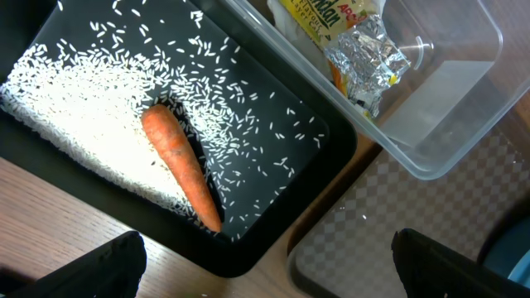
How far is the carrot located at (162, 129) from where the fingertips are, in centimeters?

15.8 centimeters

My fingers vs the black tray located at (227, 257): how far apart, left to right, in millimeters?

40 millimeters to the left

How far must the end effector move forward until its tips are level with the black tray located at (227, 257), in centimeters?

12.9 centimeters

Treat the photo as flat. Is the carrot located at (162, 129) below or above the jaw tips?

above

